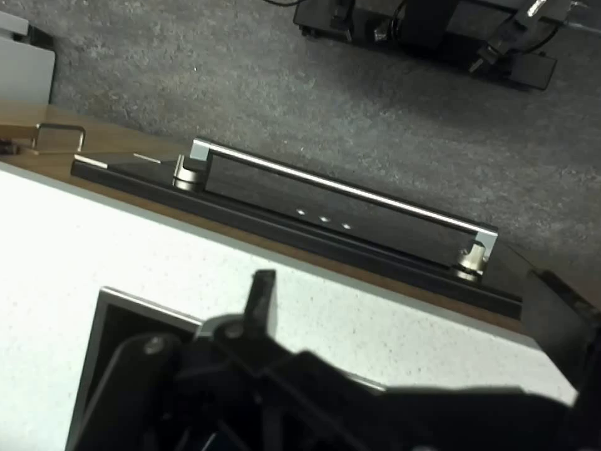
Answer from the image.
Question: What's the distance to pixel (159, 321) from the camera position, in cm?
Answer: 38.7 centimetres

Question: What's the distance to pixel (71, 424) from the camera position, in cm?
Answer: 43.0 centimetres

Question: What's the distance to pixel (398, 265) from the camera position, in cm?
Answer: 49.3 centimetres

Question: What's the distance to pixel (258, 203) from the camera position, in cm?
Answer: 57.6 centimetres

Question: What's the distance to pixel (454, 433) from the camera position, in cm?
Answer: 8.3 centimetres

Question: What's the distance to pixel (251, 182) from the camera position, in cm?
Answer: 65.3 centimetres

